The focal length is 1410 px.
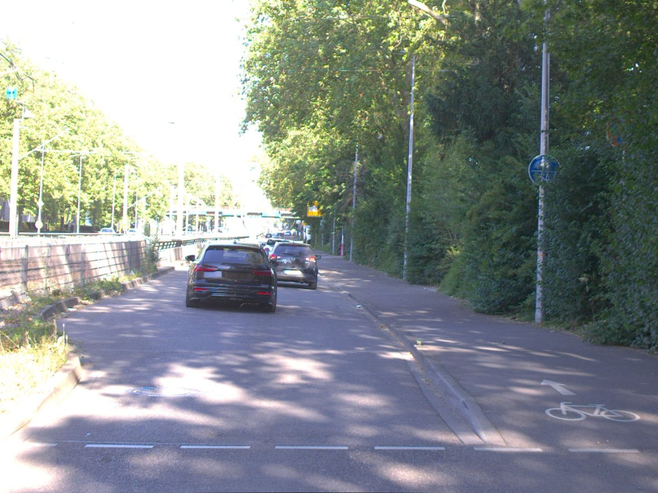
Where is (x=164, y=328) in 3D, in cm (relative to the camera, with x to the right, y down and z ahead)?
(-268, 132, 2286)

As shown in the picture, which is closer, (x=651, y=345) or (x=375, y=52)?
(x=651, y=345)

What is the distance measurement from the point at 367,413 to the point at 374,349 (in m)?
8.37

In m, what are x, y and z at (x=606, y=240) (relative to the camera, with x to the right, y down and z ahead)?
(4.74, -0.11, 24.14)

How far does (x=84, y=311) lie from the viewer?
26.1 metres

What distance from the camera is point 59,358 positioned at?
49.0 ft

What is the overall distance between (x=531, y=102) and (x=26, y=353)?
54.9ft

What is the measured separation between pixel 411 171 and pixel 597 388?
4437 centimetres

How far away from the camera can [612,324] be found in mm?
19994

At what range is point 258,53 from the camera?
209 ft

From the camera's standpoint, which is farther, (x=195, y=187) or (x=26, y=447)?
(x=195, y=187)

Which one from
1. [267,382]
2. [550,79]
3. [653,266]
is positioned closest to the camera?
[267,382]

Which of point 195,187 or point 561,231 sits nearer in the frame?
point 561,231

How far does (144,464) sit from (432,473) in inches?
75.2

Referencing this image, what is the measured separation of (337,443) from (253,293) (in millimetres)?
17219

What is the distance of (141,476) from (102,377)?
6.36 metres

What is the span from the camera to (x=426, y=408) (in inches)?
510

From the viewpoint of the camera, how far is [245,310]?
97.0ft

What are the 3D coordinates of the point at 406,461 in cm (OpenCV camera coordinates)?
(54, 148, 972)

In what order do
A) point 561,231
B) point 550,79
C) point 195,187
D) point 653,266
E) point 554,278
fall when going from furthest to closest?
point 195,187 → point 550,79 → point 561,231 → point 554,278 → point 653,266

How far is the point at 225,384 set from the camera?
1469 cm

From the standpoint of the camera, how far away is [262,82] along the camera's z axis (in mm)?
65175

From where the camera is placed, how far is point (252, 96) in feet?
215
